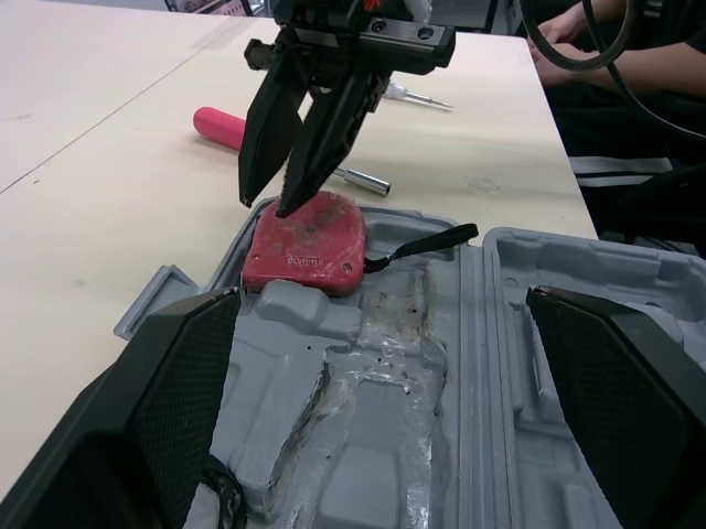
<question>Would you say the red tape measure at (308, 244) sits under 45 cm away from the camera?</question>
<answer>yes</answer>
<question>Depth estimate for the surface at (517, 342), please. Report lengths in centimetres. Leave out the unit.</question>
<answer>18.9</answer>
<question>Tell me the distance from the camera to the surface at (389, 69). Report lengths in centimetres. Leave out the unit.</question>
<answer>18.6</answer>
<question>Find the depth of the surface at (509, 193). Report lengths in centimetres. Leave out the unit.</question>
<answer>30.7</answer>
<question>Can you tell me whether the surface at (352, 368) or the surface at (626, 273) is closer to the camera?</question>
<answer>surface at (352, 368)</answer>
